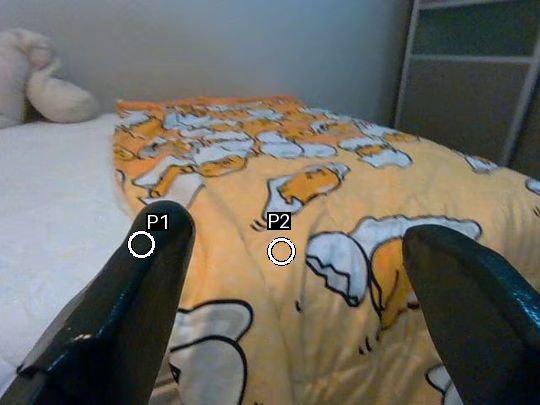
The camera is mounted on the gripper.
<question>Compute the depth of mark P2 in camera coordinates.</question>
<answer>19.0 in.</answer>
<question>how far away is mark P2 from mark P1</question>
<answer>16.3 in.</answer>
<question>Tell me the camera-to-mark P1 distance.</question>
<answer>3.0 in.</answer>
